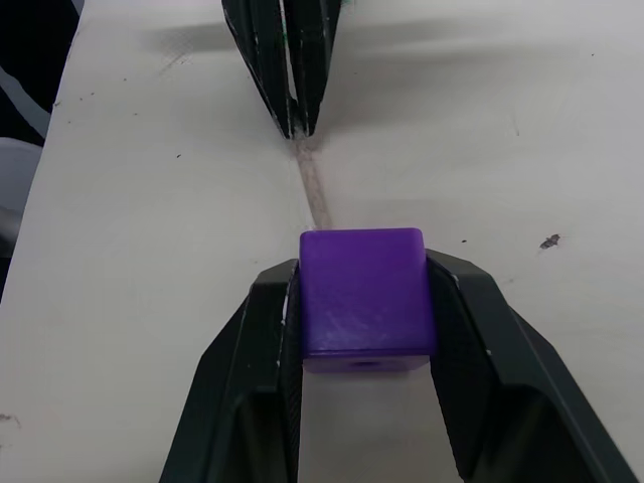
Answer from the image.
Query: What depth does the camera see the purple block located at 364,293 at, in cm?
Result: 8.3 centimeters
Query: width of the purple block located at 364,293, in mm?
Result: 27 millimeters
